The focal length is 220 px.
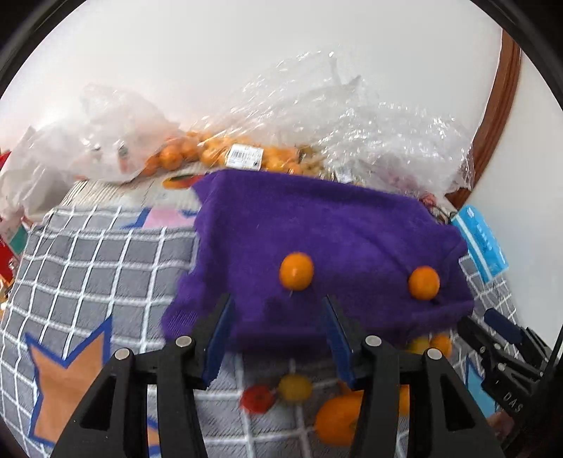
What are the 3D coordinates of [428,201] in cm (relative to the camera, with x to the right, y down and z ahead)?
(30.6, -8.9, 35.7)

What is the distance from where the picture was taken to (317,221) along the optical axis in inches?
10.75

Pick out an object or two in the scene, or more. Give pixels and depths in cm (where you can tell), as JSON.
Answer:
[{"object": "purple towel", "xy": [316, 239], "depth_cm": 25.2}, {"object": "red tomato", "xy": [257, 397], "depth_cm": 12.1}, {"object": "yellow fruit", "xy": [295, 387], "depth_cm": 13.1}, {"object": "blue tissue pack", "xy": [480, 242]}]

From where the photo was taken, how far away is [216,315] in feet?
0.300

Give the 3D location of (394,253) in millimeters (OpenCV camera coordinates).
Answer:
(154, 11, 258)

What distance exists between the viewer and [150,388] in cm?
11.6

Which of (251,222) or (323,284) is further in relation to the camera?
(251,222)

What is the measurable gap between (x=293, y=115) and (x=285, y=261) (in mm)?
246

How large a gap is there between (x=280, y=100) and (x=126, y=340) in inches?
14.18

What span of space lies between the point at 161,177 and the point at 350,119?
31.3cm

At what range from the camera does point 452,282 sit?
22.6 cm

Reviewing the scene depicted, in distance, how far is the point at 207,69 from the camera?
26.6 cm

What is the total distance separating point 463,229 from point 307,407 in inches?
16.65

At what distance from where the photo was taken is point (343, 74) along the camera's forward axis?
29.8cm

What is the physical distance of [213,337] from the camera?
7.7 centimetres

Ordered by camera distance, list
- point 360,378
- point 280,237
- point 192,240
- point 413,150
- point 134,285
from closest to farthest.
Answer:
point 360,378
point 134,285
point 192,240
point 280,237
point 413,150

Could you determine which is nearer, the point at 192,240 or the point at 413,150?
the point at 192,240

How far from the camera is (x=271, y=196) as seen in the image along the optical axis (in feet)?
0.901
